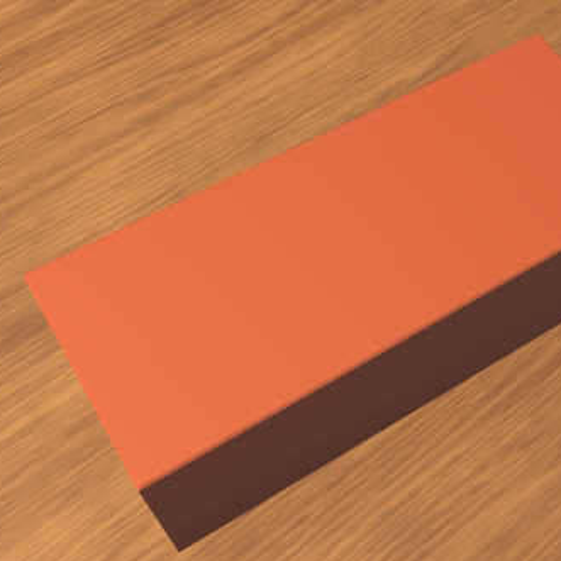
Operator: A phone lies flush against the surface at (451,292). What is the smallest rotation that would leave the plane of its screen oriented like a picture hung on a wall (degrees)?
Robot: 90
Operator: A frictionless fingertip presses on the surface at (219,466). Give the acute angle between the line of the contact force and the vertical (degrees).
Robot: 90
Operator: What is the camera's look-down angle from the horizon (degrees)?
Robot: 63
